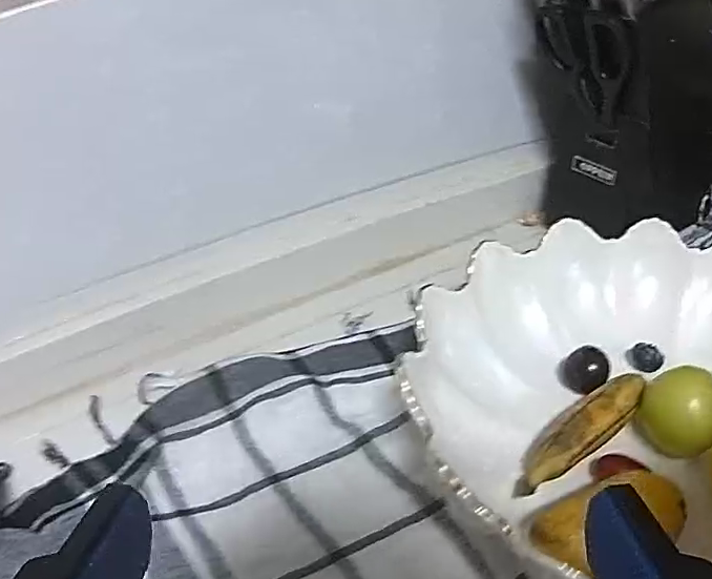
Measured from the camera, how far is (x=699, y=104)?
45.0 centimetres

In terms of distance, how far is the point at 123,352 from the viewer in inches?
16.59

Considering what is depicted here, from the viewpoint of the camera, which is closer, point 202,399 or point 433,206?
point 202,399

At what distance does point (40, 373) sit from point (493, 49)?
16.22 inches

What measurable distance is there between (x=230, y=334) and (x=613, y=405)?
0.866 feet

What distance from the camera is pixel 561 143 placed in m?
0.503

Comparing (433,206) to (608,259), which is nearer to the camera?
(608,259)

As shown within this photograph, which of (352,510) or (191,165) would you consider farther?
(191,165)

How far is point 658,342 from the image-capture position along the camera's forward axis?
0.387m

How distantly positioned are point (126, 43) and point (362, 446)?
0.272 meters

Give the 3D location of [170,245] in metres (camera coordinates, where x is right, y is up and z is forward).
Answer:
(-0.125, 0.030, 0.425)

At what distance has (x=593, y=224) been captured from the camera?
1.619 ft

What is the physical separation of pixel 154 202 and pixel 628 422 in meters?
0.321

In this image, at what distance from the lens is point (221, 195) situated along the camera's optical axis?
428 mm

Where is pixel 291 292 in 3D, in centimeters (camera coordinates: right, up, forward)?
(-4.7, -0.2, 47.2)

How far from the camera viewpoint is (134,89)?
0.363m

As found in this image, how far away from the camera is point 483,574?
0.281 m
